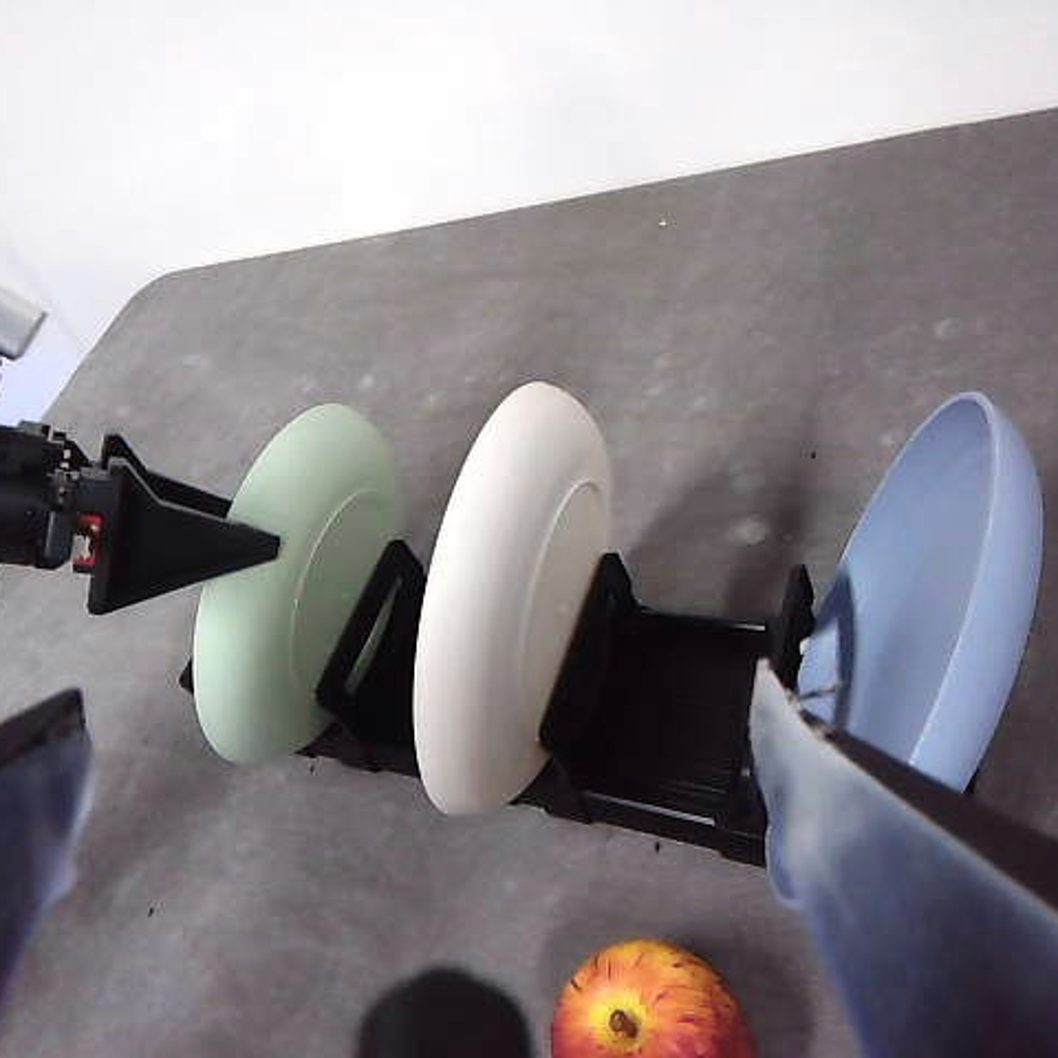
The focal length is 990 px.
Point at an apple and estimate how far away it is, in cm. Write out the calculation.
Position in the image: (651, 1003)
Endpoints: (558, 998), (735, 998)
Size in the image = 735 − 558 = 177 px
Physical size ≈ 6.6 cm
Depth = focal length × physical size / size in the image = 990 × 6.6 / 177 = 36.9 cm
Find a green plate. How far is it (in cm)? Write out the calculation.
Position in the image: (292, 587)
Endpoints: (225, 759), (355, 410)
Size in the image = √((355 − 225)² + (759 − 410)²) = 372 px
Physical size ≈ 18.6 cm
Depth = focal length × physical size / size in the image = 990 × 18.6 / 372 = 49.5 cm
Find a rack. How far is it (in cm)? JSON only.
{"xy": [655, 706], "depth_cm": 50.8}
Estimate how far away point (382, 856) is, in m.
0.533
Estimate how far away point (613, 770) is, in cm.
49.4
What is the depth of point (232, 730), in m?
0.469
